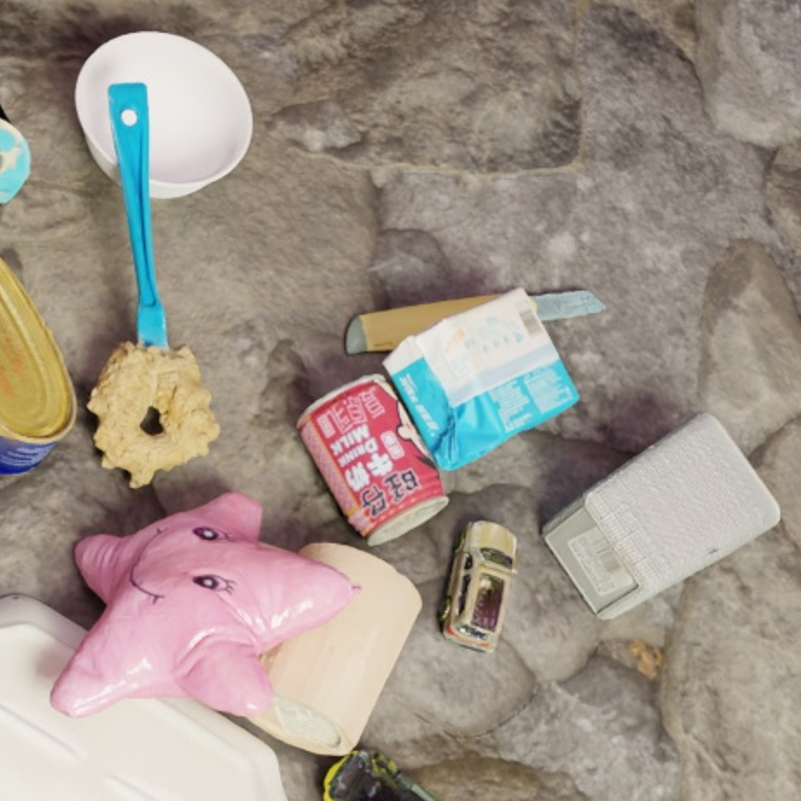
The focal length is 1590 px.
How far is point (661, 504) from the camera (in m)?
1.012
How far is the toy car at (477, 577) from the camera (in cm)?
103.7
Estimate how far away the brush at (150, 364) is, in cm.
99.9
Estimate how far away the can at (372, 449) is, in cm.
102.5
